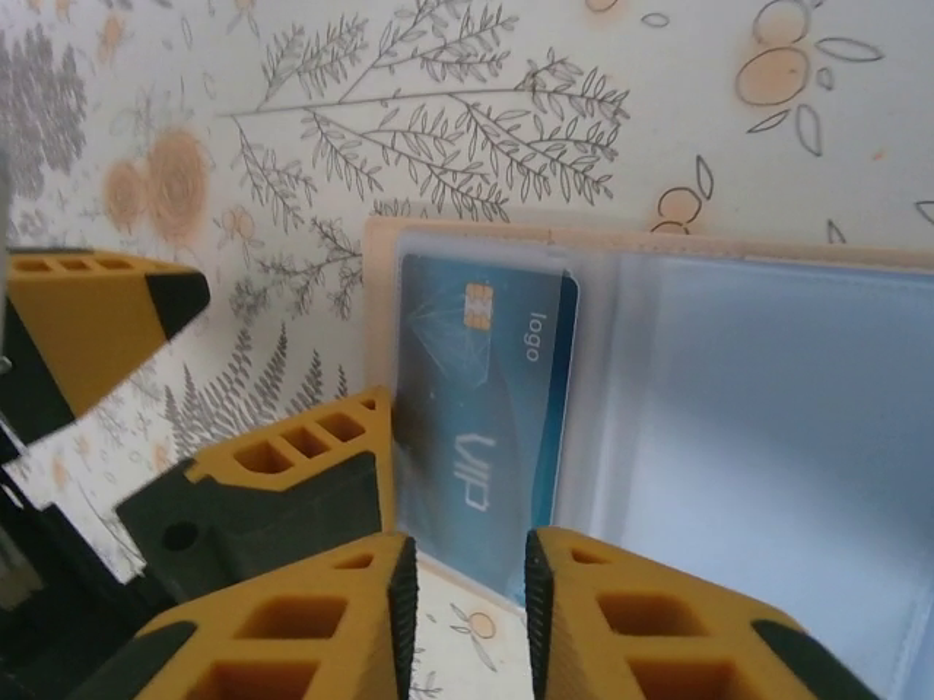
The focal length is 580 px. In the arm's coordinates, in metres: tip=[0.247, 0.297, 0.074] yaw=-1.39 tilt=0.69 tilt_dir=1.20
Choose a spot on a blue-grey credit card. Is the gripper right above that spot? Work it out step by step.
Blue-grey credit card: at (485, 328)
Going straight down, the gripper lands at: (610, 464)
Gap right in the image ≈ -0.031 m
Gap up in the image ≈ 0.033 m
Image right, in the arm's axes = (cos(yaw), sin(yaw)) = (cos(-1.39), sin(-1.39)) = (0.180, -0.984)
Image up, in the arm's axes = (-sin(yaw), cos(yaw)) = (0.984, 0.180)
Move = gap right * image right + gap up * image up = -0.031 * (0.180, -0.984) + 0.033 * (0.984, 0.180) = (0.027, 0.036) m
Goal = tip + move = (0.247, 0.297) + (0.027, 0.036) = (0.274, 0.333) m
Distance to move = sqrt(0.027^2 + 0.036^2) = 0.045 m
Lined up (within 0.02 m)? 0.045 >= 0.02, so no
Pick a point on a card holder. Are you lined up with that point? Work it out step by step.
Card holder: at (747, 445)
Going straight down, the gripper lands at: (610, 464)
Gap right in the image ≈ 0.030 m
Gap up in the image ≈ 0.010 m
Image right, in the arm's axes = (cos(yaw), sin(yaw)) = (cos(-1.39), sin(-1.39)) = (0.180, -0.984)
Image up, in the arm's axes = (-sin(yaw), cos(yaw)) = (0.984, 0.180)
Move = gap right * image right + gap up * image up = 0.030 * (0.180, -0.984) + 0.010 * (0.984, 0.180) = (0.015, -0.028) m
Goal = tip + move = (0.247, 0.297) + (0.015, -0.028) = (0.262, 0.269) m
Distance to move = sqrt(0.015^2 + (-0.028)^2) = 0.032 m
Lined up (within 0.02 m)? 0.032 >= 0.02, so no
